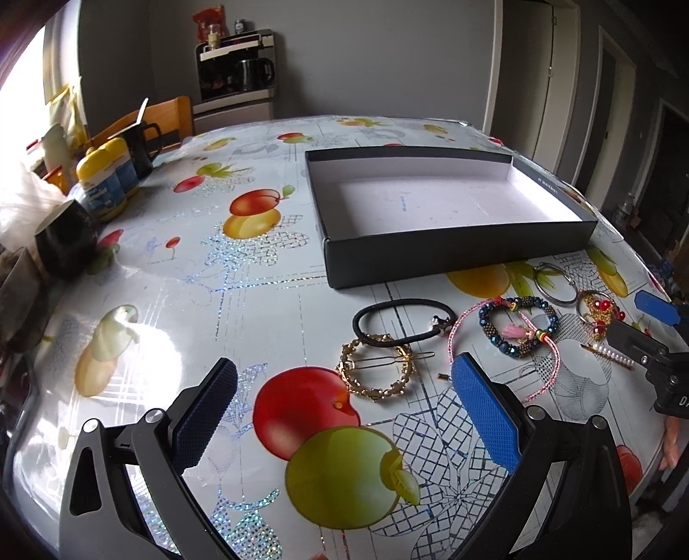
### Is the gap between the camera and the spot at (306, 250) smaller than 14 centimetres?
Nope

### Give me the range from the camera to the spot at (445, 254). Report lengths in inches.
Roughly 6.7 inches from the viewpoint.

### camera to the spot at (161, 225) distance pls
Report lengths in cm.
Maybe 24.4 centimetres.

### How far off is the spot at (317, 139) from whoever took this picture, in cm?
The spot at (317, 139) sits about 42.2 centimetres away.

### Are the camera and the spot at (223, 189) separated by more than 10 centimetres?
Yep

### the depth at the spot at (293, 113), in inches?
46.5 inches.

